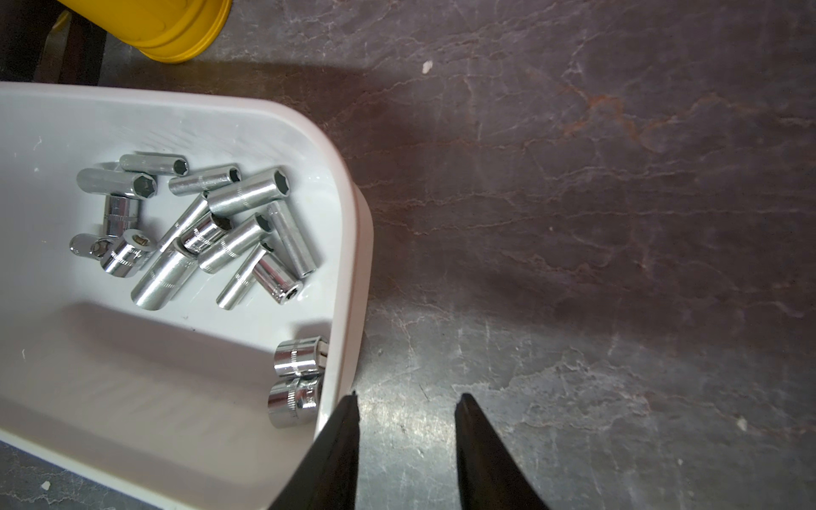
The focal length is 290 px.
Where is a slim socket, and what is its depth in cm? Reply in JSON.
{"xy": [239, 197], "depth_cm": 17.9}
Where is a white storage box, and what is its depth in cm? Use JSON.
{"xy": [134, 392], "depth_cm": 17.8}
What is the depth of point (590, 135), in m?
0.152
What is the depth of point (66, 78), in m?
0.208
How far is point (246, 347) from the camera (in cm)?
18.9
